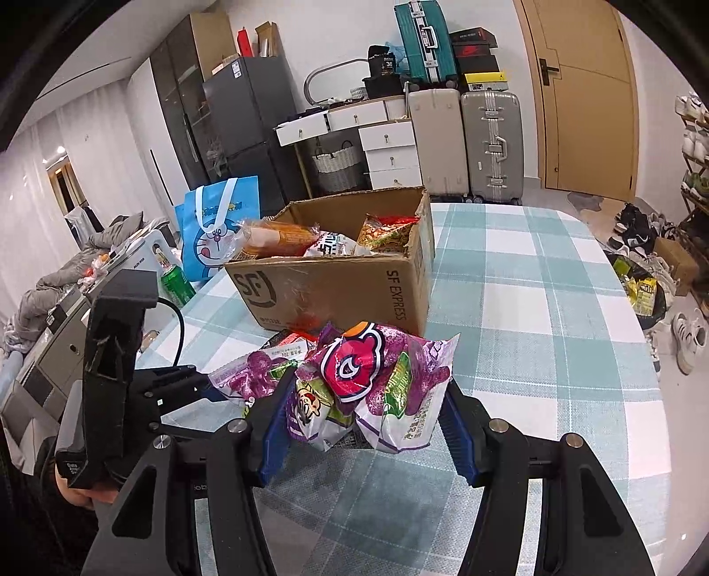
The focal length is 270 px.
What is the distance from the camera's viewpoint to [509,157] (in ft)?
4.40

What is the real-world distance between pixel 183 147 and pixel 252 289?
127.71 inches

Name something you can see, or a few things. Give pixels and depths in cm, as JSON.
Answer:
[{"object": "blue Doraemon bag", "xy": [217, 226], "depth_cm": 63.0}, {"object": "green can", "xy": [177, 286], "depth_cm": 58.6}]

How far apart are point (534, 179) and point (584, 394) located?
2.28 metres

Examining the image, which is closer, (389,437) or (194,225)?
(389,437)

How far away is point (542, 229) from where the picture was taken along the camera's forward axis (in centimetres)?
40.1

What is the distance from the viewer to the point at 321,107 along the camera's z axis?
5.452ft

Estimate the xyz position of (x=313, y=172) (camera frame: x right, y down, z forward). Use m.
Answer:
(-0.474, -1.183, 2.154)

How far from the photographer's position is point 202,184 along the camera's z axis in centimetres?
246.0

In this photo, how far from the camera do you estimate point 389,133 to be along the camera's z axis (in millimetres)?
1555

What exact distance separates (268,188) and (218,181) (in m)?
0.86

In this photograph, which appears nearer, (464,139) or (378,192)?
(378,192)

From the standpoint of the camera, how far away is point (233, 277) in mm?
290

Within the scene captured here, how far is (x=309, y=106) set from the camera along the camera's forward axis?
75.16 inches

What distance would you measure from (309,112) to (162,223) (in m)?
1.40

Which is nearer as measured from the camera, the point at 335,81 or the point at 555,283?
the point at 555,283

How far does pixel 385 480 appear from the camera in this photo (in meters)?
0.18

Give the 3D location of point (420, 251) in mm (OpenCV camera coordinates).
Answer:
(48, -50, 242)
